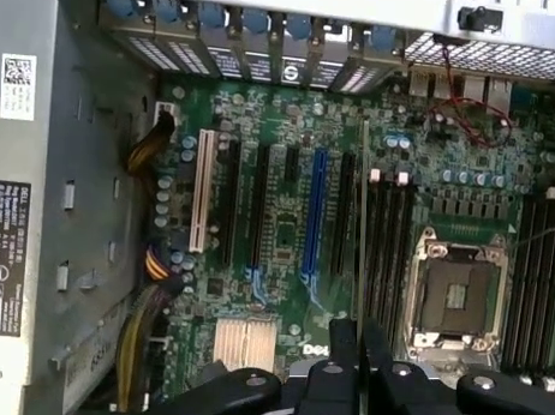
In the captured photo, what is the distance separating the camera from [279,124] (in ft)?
1.145

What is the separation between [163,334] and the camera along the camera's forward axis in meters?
0.359

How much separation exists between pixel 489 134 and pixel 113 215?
0.273 meters

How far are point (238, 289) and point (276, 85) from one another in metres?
0.154

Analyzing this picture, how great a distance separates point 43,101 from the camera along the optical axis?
0.200 m

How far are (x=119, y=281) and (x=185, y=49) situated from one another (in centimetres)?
15.6

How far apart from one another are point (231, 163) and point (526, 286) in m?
0.249

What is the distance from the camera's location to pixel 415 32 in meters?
0.217

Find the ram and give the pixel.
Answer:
[363,215]

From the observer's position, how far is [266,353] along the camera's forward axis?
35.3 cm

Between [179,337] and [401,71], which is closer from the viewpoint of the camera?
[401,71]

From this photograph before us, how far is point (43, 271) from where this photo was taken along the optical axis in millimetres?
212

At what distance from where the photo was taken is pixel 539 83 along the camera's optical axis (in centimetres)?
32.0

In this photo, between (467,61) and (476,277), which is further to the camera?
(476,277)

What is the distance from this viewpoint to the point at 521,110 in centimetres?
34.7

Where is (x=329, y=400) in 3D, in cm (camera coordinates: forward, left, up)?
(9.4, -1.1, -3.9)

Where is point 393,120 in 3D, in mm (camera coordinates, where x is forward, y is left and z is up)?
(348, -87, 65)

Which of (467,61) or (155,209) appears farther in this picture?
(155,209)
